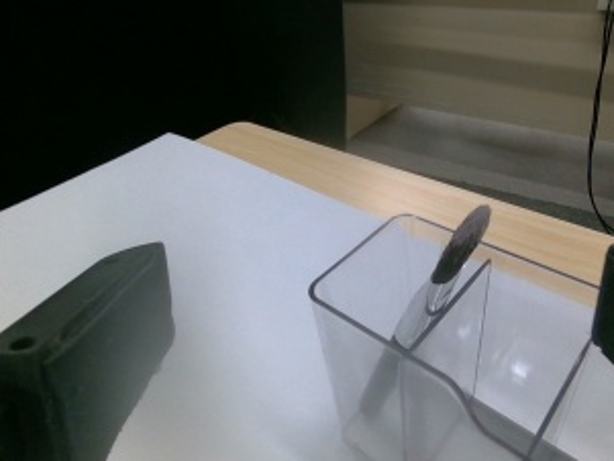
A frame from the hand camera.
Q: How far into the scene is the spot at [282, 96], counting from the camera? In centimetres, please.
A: approx. 127.0 centimetres
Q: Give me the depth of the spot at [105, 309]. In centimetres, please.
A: approx. 6.9 centimetres
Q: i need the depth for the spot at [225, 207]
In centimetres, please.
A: approx. 40.3 centimetres
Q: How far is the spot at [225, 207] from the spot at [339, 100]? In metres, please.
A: approx. 1.026 metres
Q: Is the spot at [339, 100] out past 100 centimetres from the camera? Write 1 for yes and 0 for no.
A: 1
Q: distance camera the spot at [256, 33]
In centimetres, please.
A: approx. 113.7 centimetres
